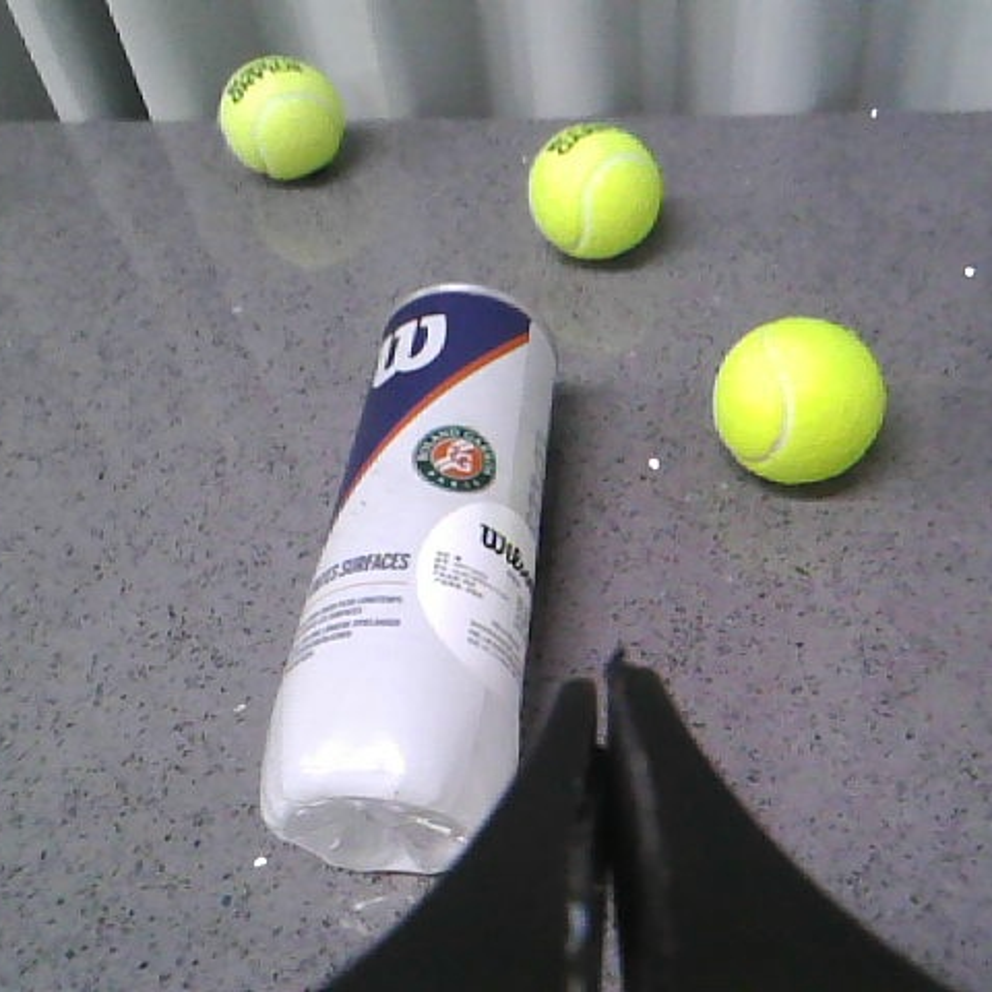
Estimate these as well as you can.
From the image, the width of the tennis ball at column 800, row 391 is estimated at 65 mm.
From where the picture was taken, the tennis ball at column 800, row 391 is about 378 mm away.
